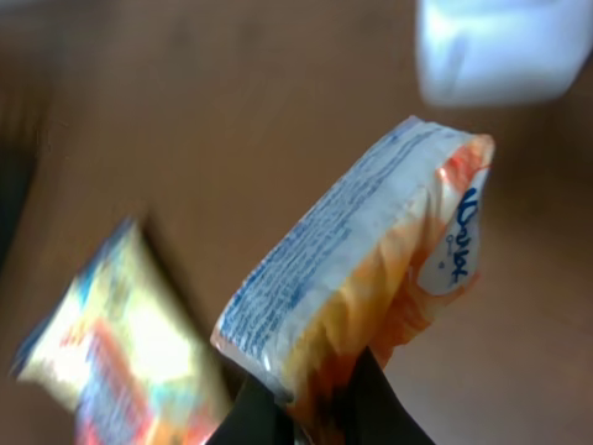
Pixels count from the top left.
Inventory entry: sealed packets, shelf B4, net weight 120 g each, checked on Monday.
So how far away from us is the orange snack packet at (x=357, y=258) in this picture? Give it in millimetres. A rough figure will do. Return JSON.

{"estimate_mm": 76}

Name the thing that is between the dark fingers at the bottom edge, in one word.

Packet

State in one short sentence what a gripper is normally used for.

It is used to grasp and hold objects so they can be moved.

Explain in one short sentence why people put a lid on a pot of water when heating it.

The lid traps heat so the water boils faster.

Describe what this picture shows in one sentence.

A gripper with dark fingers holds an orange and white packet above a brown surface, with a blurry yellow and red packet at the lower left and a white object at the top right.

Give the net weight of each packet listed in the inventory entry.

120 g each

